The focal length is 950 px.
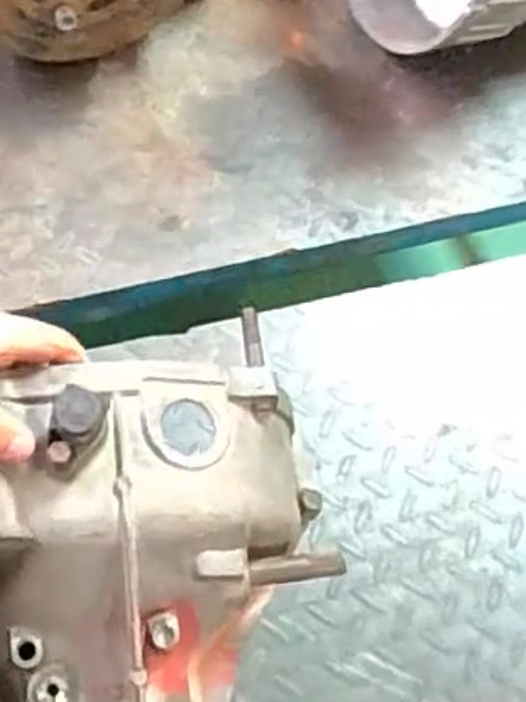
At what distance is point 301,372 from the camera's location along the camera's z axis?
0.834 m

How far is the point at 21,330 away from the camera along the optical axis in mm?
476

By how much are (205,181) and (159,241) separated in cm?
8.9

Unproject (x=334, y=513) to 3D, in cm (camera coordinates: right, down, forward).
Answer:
(5.4, 12.6, 78.2)

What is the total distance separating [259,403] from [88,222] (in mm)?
393

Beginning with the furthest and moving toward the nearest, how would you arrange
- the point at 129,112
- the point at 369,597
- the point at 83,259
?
the point at 129,112 → the point at 83,259 → the point at 369,597

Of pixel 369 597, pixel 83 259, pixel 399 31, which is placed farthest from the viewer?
pixel 399 31

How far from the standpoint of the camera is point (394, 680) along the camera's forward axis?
73.1 centimetres

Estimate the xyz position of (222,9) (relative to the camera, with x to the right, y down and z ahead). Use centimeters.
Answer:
(-4.7, -39.7, 106.9)

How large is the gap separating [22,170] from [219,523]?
1.706 feet

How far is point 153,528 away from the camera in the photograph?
488 millimetres

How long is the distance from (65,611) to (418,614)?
0.345 m

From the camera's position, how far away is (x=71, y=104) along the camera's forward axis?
951 mm

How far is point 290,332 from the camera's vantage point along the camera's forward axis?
0.855 meters

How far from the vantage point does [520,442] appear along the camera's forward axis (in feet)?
2.752

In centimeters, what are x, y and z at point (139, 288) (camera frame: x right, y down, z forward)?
(-11.2, -5.7, 85.0)

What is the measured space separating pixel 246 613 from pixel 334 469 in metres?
0.240

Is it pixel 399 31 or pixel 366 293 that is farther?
pixel 399 31

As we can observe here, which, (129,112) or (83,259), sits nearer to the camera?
(83,259)

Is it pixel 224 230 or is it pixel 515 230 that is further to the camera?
pixel 515 230

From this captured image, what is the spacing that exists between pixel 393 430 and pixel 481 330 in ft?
0.443

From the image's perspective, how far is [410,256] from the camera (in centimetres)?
95.4

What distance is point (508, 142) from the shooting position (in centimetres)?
100.1
